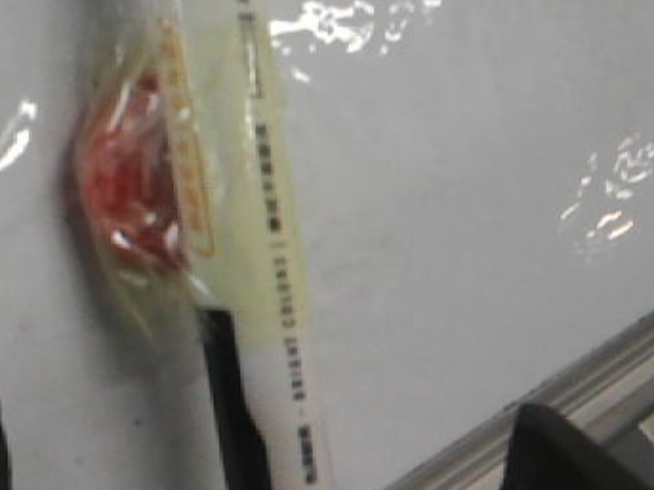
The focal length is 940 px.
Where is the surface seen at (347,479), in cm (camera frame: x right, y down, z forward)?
(0.4, 4.2, 17.4)

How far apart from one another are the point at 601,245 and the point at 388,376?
0.222 ft

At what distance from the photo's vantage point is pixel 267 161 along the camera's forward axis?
0.125 m

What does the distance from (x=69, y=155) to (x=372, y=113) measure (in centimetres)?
5.9

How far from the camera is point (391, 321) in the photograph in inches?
6.97

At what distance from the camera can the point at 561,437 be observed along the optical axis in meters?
0.106

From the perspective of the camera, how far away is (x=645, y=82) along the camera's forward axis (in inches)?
8.70

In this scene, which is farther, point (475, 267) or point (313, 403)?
point (475, 267)

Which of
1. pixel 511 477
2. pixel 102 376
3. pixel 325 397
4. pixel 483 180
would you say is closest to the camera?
pixel 511 477

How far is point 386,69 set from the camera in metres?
0.169

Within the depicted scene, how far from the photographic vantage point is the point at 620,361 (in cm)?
21.9

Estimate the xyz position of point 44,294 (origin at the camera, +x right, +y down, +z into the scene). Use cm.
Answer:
(-4.0, 0.7, 13.2)

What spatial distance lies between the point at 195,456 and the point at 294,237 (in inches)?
1.77

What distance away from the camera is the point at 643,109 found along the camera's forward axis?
8.72 inches

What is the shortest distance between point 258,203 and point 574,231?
0.106 m

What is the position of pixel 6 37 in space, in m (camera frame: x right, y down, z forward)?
(-0.043, -0.028, 0.123)

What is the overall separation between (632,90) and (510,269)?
5.5 centimetres

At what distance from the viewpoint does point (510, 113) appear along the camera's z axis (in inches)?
7.54

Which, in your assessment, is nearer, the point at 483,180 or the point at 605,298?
the point at 483,180

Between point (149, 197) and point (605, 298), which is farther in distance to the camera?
point (605, 298)

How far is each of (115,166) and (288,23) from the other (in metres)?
0.042

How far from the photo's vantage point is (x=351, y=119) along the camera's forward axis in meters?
0.165

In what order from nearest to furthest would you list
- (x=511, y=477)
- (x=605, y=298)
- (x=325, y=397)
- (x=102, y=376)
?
(x=511, y=477), (x=102, y=376), (x=325, y=397), (x=605, y=298)
